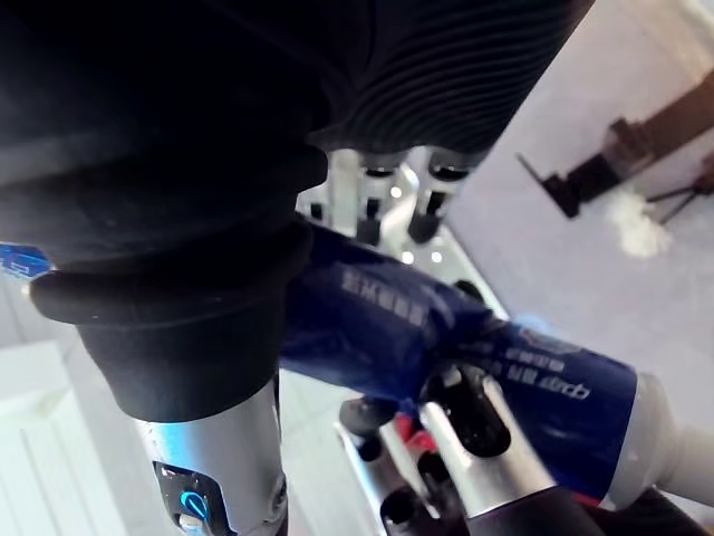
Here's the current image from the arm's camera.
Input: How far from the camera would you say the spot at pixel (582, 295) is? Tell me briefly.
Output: 450 millimetres, roughly.
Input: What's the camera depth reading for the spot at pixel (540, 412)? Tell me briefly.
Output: 101 millimetres, roughly.
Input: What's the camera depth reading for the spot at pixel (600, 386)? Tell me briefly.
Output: Somewhere near 98 millimetres.
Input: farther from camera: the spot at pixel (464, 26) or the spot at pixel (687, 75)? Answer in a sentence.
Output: The spot at pixel (687, 75) is further.
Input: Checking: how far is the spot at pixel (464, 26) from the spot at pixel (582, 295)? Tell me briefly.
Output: Just about 492 millimetres.
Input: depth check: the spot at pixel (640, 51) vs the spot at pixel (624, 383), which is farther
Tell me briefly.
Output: Looks like the spot at pixel (640, 51).
